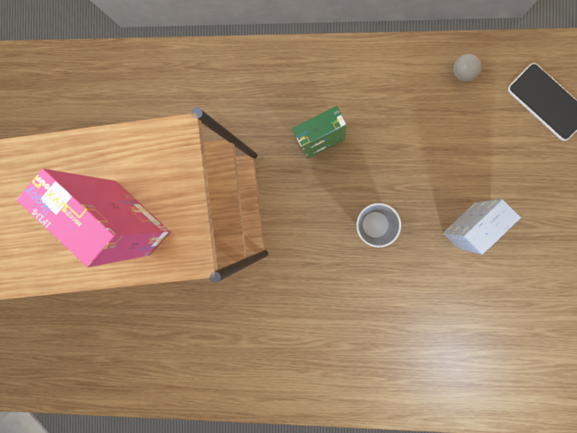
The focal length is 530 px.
hey which is further back, the box located at (321, 132) or the spot at (61, 307)

The spot at (61, 307) is the more distant one.

What depth does the camera see the ball located at (467, 67) at in centimetres?

Roughly 98.7 centimetres from the viewpoint.

Answer this for the image: the spot at (174, 123) closer to the camera than the phone located at (546, 100)?

Yes

Estimate how far from the lens the spot at (107, 276) is. Answer in centimetres.

Approximately 65.2 centimetres.

Nearer to camera: the spot at (542, 24), or the spot at (271, 322)?

That's the spot at (271, 322).

How far is the spot at (363, 278) from me, looking through this camera in centimetres?

105.3 centimetres from the camera.

